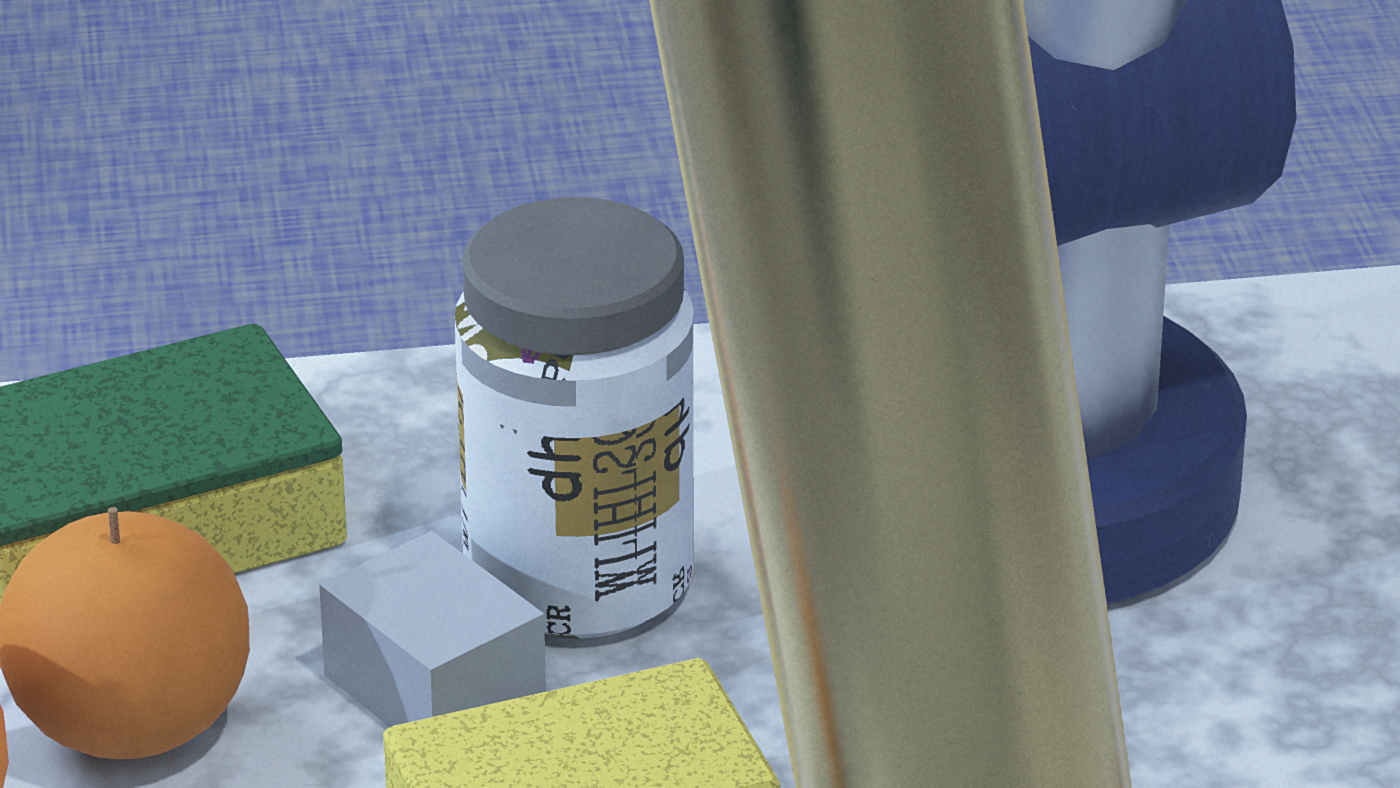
is the block near column 429, row 634 further away than 2 m from cam
Return JSON.
Answer: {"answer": false}
is the surface at column 1223, row 136 further away than 3 m from cam
Return JSON.
Answer: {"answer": false}
is the surface at column 32, row 257 further away than 1 m from cam
Return JSON.
Answer: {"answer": true}
is the jar near column 578, row 412 further away than 0.6 m from cam
Return JSON.
Answer: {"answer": true}
is the surface at column 230, row 417 further away than 2.7 m from cam
Return JSON.
Answer: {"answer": false}
is the surface at column 593, row 608 further away than 2.4 m from cam
Return JSON.
Answer: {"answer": false}
How far does the surface at column 1237, row 699 lie from the point of view of this shot (m)? Return JSON.
Answer: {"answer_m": 1.25}
distance the block near column 429, row 634 and the jar near column 578, row 412
I need it in m. Return JSON.
Answer: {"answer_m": 0.07}
